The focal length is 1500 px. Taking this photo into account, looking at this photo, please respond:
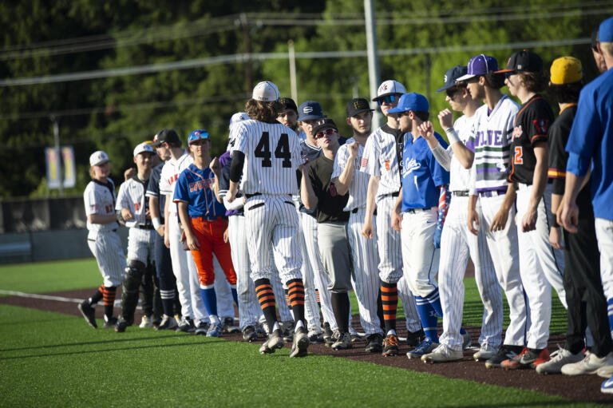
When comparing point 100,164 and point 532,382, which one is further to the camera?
point 100,164

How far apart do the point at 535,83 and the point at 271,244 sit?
414 cm

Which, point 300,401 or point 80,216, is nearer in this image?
point 300,401

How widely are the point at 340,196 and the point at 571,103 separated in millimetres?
4832

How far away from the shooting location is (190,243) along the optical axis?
17672mm

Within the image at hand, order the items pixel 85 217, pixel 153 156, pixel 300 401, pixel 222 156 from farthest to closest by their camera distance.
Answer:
pixel 85 217 → pixel 153 156 → pixel 222 156 → pixel 300 401

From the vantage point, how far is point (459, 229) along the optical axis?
12195mm

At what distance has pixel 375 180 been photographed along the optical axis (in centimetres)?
1420

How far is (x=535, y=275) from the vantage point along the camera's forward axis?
36.7 feet

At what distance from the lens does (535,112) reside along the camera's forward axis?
10914mm

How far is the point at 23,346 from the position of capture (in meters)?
18.5

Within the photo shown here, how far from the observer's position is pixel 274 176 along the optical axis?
1425 cm

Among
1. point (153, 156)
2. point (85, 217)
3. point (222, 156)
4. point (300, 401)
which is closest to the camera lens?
point (300, 401)

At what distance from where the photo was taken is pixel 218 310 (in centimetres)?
1886

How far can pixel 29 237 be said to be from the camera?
5947 cm

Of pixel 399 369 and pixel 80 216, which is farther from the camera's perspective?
pixel 80 216

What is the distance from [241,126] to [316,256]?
7.85 feet

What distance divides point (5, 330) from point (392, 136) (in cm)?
960

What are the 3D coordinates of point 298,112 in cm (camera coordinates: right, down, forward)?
(-10, -104, 1719)

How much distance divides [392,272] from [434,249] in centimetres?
81

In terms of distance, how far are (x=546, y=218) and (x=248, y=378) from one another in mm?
2879

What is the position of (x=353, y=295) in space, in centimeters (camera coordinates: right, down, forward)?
(82, 159, 2619)

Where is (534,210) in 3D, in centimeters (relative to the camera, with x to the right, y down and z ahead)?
(163, 5, 1070)
